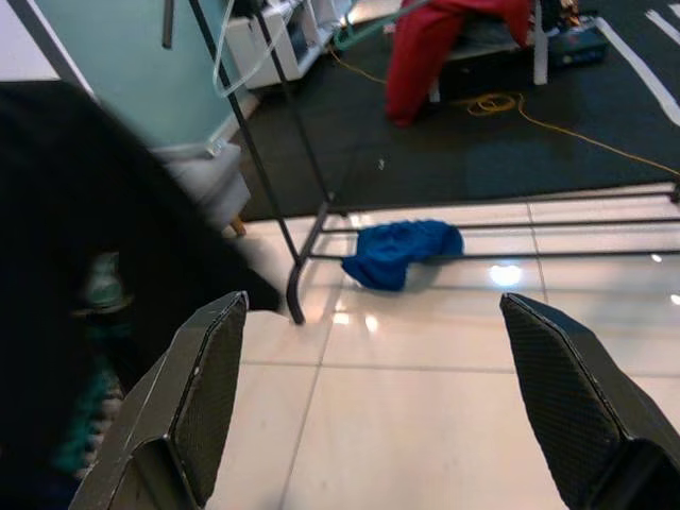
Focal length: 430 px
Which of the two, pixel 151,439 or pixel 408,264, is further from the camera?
pixel 408,264
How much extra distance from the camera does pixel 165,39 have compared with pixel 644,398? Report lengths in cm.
66.3
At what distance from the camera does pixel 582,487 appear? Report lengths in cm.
7.9
